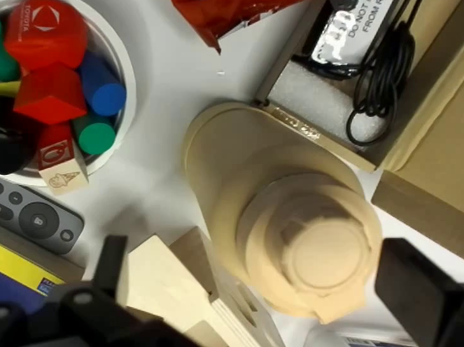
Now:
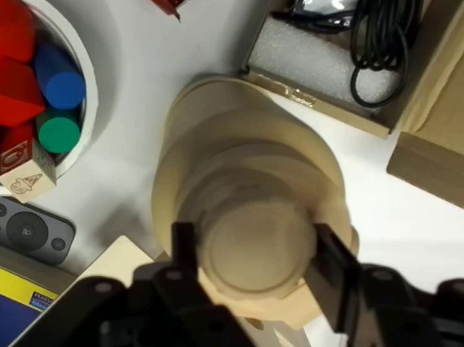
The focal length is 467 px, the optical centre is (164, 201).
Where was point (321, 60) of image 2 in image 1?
[325, 101]
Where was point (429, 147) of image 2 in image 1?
[407, 185]
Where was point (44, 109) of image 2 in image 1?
[85, 113]
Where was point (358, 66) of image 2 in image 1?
[355, 110]
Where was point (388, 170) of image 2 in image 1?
[372, 201]
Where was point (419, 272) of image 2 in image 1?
hidden
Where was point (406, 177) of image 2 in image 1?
[387, 209]
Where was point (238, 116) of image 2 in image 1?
[288, 150]
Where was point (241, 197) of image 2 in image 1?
[311, 220]
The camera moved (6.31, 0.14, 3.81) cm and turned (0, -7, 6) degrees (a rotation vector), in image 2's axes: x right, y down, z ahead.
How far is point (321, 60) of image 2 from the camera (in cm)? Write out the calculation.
Match in image 1: (325, 101)
Lens distortion: small
Without the rotation = (325, 101) rotated by (0, 7, -6) degrees = (380, 76)
Disparity in x = 380 - 321 = 59 px
Pixels from centre = 380 - 164 = 216 px
Depth = (focal length * move right - pixels from centre * move ahead) / disparity = (467 * 6.31 - 216 * 3.81) / 59 = (2946.77 - 822.96) / 59 = 2123.81 / 59 = 36.0 cm
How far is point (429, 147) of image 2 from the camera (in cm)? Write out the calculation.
Match in image 1: (407, 185)
Lens distortion: small
Without the rotation = (407, 185) rotated by (0, 7, -6) degrees = (481, 153)
Disparity in x = 481 - 429 = 52 px
Pixels from centre = 481 - 164 = 317 px
Depth = (focal length * move right - pixels from centre * move ahead) / disparity = (467 * 6.31 - 317 * 3.81) / 52 = (2946.77 - 1207.77) / 52 = 1739 / 52 = 33.4 cm
